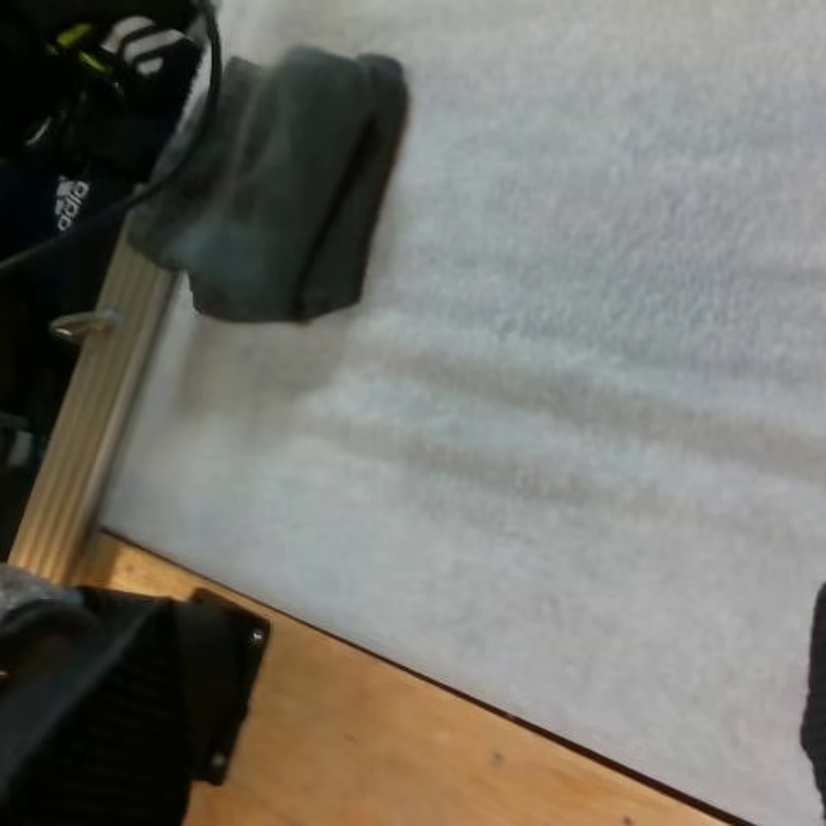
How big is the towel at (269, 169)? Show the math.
True size ≈ 18.5 cm
Edges: (230, 320), (302, 47)
Size in the image = sqrt((302 - 230)^2 + (320 - 47)^2) = 282 px
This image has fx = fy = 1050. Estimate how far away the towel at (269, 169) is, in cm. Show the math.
Depth = focal length * true size / size in the image = 1050 * 18.5 / 282 = 68.9 cm
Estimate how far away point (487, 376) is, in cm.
53.6
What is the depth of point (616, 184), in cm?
50.6
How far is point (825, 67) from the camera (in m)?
0.442
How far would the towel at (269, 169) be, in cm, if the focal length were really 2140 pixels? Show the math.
Depth = focal length * true size / size in the image = 2140 * 18.5 / 282 = 140.4 cm
